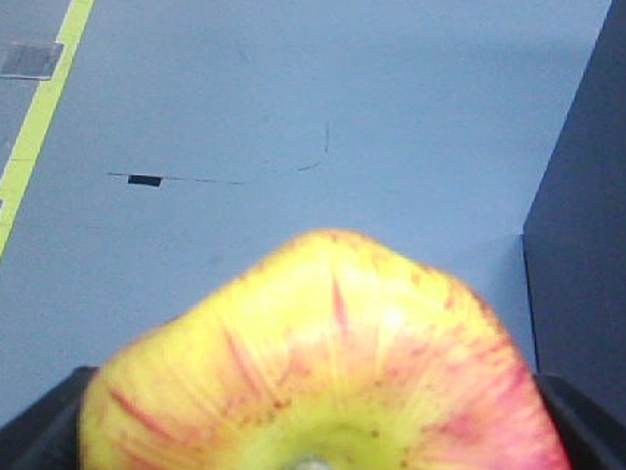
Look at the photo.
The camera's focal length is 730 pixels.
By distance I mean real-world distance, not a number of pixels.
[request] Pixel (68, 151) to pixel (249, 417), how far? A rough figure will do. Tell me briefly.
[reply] Between pixel (68, 151) and pixel (249, 417), the distance is 1.5 m.
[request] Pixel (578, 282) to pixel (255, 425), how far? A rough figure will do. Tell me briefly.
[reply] Between pixel (578, 282) and pixel (255, 425), the distance is 1.0 m.
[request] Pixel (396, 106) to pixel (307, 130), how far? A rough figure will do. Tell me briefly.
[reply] Between pixel (396, 106) and pixel (307, 130), the distance is 0.2 m.
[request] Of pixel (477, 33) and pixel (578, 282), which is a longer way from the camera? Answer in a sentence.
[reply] Of pixel (477, 33) and pixel (578, 282), the one farther from the camera is pixel (477, 33).
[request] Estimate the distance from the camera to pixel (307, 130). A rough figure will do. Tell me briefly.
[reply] Measured from the camera, pixel (307, 130) is 1.5 m away.
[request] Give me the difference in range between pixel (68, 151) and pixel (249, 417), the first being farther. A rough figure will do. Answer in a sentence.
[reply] The additional distance from the camera to pixel (68, 151), beyond pixel (249, 417), is 1.4 m.
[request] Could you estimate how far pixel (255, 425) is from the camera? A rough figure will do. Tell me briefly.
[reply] Along the camera's viewing axis, pixel (255, 425) is 0.1 m out.
